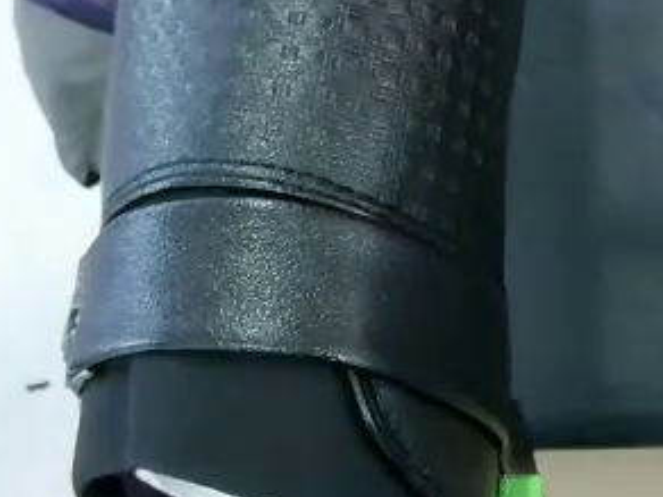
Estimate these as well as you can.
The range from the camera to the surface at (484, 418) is 114mm.
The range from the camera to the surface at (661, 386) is 250mm.
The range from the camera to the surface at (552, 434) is 271mm.
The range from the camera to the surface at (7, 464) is 1816mm.
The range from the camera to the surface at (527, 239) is 270mm.
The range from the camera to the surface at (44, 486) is 1742mm.
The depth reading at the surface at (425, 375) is 107mm.
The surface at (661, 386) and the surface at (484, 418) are 162mm apart.
